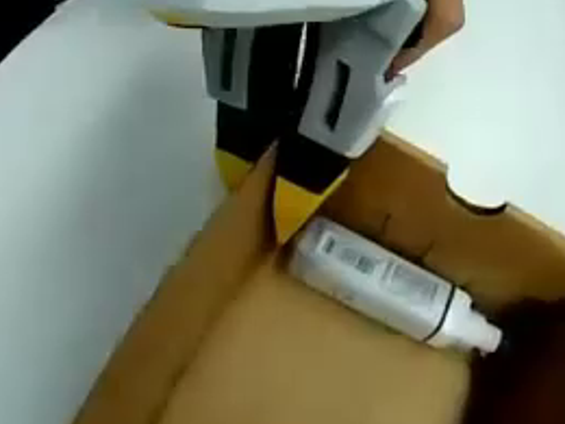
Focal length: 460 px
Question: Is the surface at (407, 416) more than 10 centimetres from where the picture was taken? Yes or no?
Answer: Yes.

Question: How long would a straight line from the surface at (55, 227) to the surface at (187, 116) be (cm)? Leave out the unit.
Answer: 12.0

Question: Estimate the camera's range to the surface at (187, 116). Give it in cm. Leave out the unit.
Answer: 32.2

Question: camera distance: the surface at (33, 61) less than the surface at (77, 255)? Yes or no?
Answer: No.

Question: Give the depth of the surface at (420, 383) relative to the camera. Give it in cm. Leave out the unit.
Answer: 24.6

